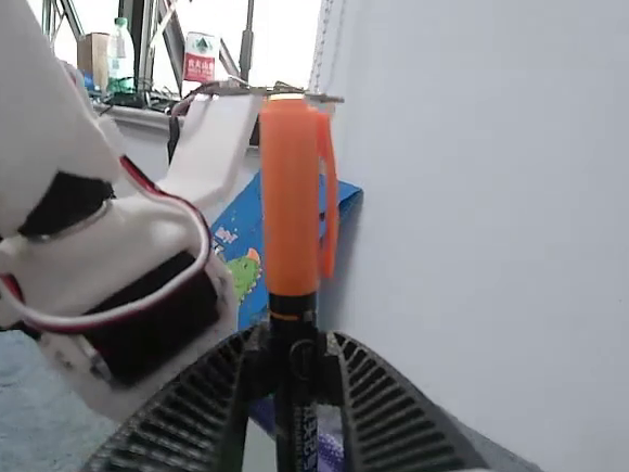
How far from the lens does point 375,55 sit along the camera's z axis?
1.934 feet

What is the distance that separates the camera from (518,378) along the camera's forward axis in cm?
48.1

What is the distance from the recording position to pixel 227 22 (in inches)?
39.68

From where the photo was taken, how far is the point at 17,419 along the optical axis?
1.367 ft

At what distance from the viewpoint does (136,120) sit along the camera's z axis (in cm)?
110.2

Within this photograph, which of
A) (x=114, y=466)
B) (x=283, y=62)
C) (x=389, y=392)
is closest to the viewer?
(x=114, y=466)

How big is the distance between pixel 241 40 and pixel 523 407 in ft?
2.669

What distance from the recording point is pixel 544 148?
1.488 feet

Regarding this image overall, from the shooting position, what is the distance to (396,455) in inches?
3.26

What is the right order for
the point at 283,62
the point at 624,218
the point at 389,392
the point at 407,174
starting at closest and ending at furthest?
the point at 389,392 < the point at 624,218 < the point at 407,174 < the point at 283,62

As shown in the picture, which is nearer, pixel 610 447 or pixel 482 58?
pixel 610 447

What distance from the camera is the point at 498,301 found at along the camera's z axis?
493mm

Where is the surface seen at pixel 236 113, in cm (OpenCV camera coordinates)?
(-2.3, -3.6, 14.4)

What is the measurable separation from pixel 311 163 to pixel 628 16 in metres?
0.424

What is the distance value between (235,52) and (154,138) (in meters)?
0.247

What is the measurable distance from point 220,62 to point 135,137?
0.888 feet

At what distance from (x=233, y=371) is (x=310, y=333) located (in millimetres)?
23

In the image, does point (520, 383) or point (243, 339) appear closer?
point (243, 339)

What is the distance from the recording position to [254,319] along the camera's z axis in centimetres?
56.6

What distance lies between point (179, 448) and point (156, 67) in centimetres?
146.2

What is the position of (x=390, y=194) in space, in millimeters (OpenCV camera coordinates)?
(92, -49, 584)

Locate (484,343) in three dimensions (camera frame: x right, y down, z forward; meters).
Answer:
(0.178, 0.113, 0.506)

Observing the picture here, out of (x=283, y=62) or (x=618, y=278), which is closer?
(x=618, y=278)
